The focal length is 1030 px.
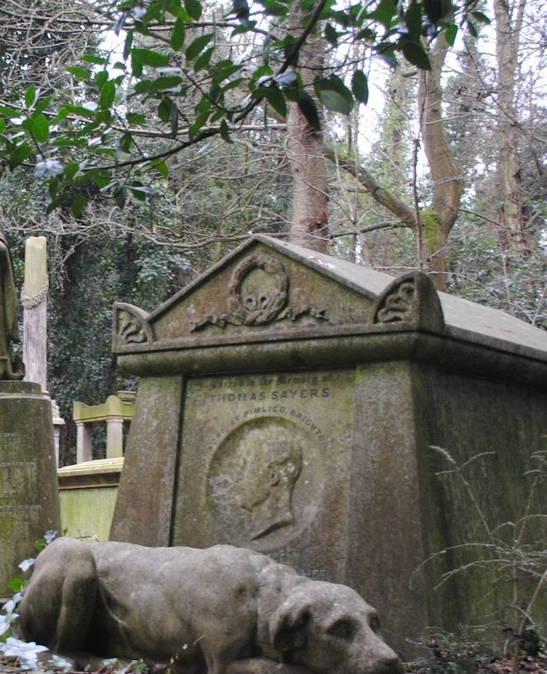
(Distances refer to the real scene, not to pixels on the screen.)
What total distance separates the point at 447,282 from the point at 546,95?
2542 mm

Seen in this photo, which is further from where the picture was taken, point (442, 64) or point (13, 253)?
point (13, 253)

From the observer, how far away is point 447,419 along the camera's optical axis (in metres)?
4.71

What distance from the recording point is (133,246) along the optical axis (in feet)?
78.4

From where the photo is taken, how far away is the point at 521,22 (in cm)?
1296

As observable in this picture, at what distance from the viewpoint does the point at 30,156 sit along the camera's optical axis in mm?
4138

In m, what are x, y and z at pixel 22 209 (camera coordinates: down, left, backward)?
(-2.52, 4.99, -20.43)

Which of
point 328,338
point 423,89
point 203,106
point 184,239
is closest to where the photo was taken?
point 203,106

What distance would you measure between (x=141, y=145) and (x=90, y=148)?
961 cm

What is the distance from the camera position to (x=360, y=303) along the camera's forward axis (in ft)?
15.4

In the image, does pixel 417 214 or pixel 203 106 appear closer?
pixel 203 106

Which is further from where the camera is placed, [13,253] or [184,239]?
[13,253]

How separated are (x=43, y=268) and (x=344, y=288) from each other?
1303 centimetres

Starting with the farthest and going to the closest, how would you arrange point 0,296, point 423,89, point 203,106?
point 423,89
point 0,296
point 203,106

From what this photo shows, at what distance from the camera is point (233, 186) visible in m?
18.9

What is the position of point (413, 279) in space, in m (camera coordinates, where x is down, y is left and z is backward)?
(-0.25, -0.61, -4.51)

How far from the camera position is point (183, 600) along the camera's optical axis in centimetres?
401

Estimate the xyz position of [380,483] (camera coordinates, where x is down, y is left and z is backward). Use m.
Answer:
(0.64, -0.47, -4.46)

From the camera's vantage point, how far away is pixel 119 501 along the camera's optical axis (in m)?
5.35

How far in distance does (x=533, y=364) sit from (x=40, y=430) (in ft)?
12.2

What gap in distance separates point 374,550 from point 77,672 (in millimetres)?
1357

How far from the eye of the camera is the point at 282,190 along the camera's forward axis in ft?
74.4

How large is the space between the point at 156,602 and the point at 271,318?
60.1 inches
